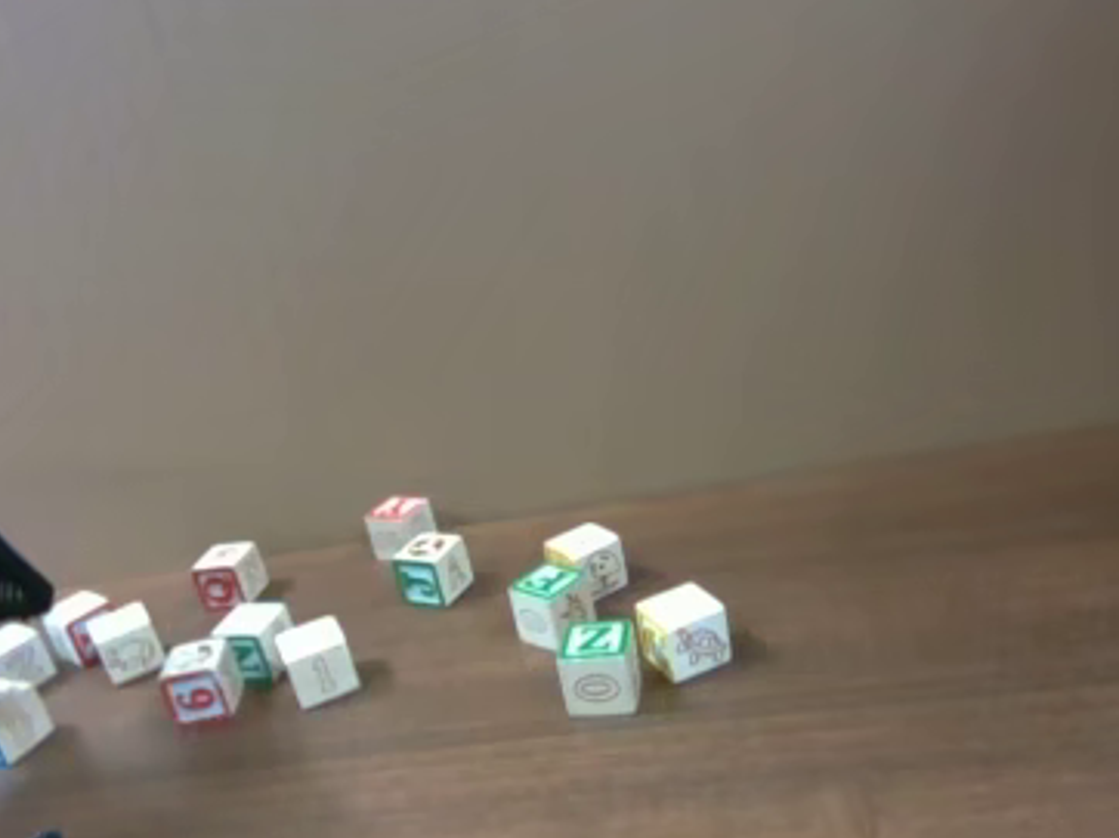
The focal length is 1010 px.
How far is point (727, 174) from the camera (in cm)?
54.7
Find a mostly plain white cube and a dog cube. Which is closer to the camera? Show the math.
Mostly plain white cube: pixel (119, 629), depth: about 53.1 cm
Dog cube: pixel (681, 616), depth: about 43.9 cm
Depths: 43.9 < 53.1
Closer: dog cube
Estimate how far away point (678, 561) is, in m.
0.544
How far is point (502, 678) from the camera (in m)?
0.475
